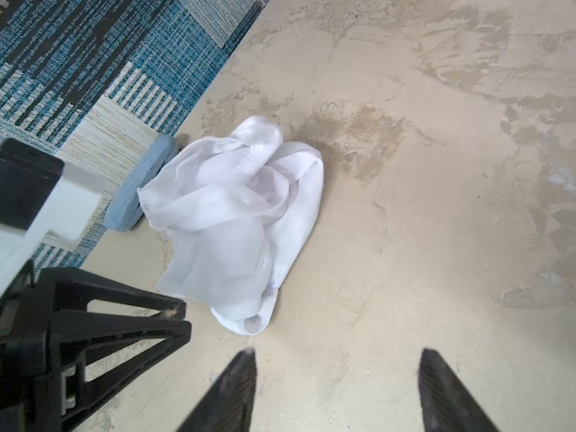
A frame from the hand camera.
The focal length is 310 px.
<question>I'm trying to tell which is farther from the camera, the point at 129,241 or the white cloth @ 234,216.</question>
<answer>The point at 129,241</answer>
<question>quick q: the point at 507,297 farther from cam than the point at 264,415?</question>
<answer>No</answer>
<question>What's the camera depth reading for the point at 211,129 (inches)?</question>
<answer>20.9 in</answer>
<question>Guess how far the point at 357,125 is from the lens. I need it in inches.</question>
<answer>13.6 in</answer>
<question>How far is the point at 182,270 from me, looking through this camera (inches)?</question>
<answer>12.2 in</answer>
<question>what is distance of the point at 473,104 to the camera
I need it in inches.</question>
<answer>10.5 in</answer>
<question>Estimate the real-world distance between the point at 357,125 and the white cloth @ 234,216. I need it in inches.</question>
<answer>6.6 in</answer>
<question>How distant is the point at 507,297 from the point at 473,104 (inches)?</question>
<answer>6.6 in</answer>
